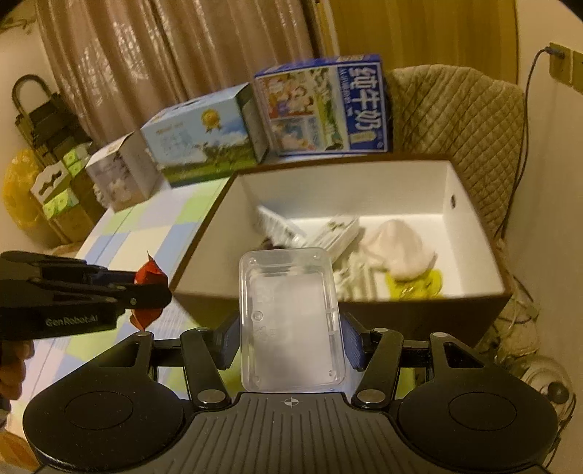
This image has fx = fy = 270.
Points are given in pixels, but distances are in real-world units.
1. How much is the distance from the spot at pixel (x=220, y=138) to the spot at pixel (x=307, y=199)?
~11.3 inches.
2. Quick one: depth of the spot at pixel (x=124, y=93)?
~51.1 inches.
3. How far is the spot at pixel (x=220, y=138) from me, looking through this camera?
~22.6 inches.
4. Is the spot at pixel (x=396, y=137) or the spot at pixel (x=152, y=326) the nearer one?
The spot at pixel (x=152, y=326).
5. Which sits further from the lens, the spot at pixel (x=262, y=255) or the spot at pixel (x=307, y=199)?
The spot at pixel (x=307, y=199).
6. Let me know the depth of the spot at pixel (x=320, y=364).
~5.2 inches.
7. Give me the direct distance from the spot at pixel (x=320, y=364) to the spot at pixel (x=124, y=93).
~76.0 inches.
